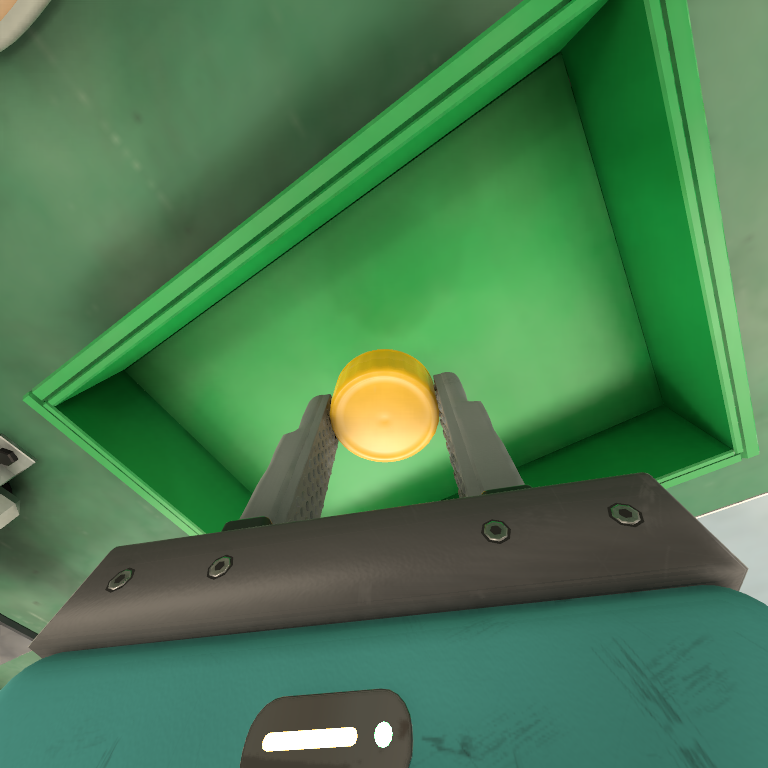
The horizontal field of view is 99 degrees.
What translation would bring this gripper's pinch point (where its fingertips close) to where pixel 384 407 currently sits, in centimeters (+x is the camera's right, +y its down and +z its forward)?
(0.0, 0.1, -1.8)

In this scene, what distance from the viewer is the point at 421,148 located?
14.1 centimetres

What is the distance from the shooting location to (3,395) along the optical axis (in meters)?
0.214

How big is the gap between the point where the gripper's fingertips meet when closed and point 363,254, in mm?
79

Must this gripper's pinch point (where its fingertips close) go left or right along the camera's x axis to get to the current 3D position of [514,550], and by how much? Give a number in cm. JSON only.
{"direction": "right", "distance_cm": 2.0}

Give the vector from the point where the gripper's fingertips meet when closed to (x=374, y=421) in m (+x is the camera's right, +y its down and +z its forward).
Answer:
(-0.005, 0.007, -0.016)

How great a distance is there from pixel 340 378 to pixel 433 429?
0.150 ft

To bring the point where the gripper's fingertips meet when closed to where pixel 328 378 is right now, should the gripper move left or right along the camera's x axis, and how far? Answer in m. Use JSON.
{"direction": "left", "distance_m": 0.035}

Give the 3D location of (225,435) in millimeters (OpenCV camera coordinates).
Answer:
(-107, 35, 220)

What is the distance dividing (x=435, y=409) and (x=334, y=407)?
42 millimetres

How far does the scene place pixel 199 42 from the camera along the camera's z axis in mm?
138

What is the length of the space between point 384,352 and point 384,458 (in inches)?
1.86

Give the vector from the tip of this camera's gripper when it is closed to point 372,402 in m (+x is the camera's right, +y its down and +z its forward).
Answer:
(-0.005, -0.001, -0.019)

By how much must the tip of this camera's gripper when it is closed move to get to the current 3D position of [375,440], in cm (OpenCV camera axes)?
(-0.4, 1.6, -1.1)

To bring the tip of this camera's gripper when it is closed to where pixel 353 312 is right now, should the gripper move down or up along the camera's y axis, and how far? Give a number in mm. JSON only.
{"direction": "up", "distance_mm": 49}

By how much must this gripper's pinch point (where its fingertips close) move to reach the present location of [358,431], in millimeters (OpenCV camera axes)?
(-12, 12, -13)

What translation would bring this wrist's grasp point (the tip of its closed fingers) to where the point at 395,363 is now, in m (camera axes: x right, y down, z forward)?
(0.004, -0.017, -0.019)

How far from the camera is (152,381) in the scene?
20.3cm

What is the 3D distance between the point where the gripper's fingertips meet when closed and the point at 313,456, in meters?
0.049

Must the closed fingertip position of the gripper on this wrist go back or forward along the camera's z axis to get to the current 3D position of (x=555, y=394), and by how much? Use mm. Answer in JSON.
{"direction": "forward", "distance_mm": 50}
